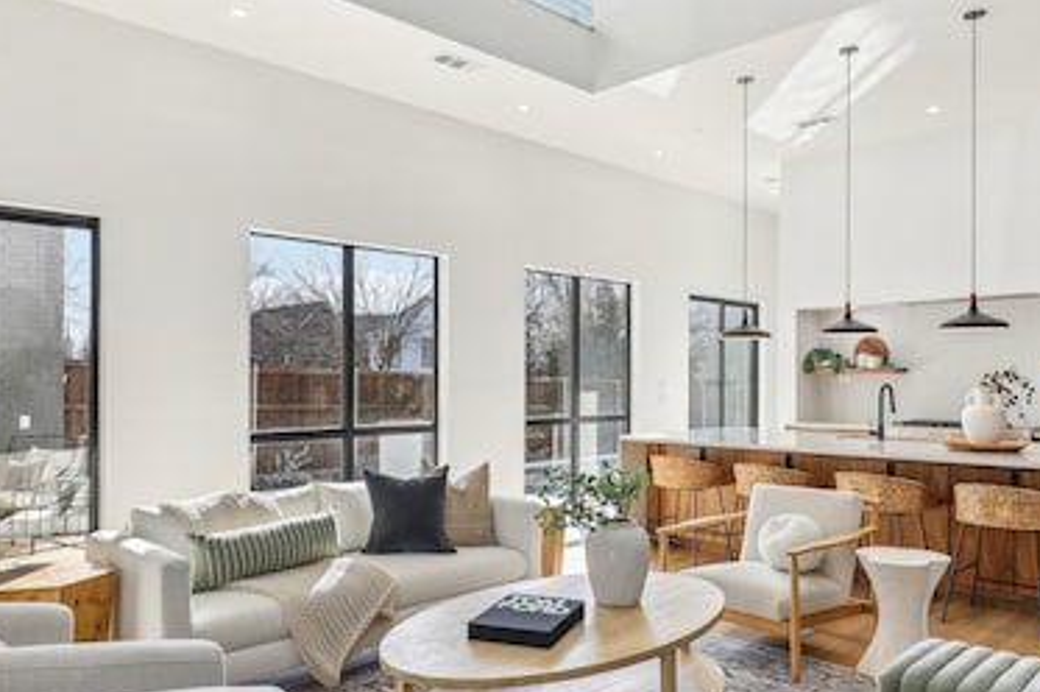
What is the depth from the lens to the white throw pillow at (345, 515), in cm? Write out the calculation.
Edge pixels: (345, 482), (345, 551)
Actual size parallel to the image plane ≈ 36.2 cm
Size in pixels = 551 − 482 = 69 px
Focal length ≈ 870 px
Depth = focal length × actual size ÷ size in pixels = 870 × 36.2 ÷ 69 = 456.4 cm
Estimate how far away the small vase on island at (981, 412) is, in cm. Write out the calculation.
Edge pixels: (982, 385), (982, 447)
Actual size parallel to the image plane ≈ 37.4 cm
Size in pixels = 447 − 385 = 62 px
Depth = focal length × actual size ÷ size in pixels = 870 × 37.4 ÷ 62 = 524.8 cm
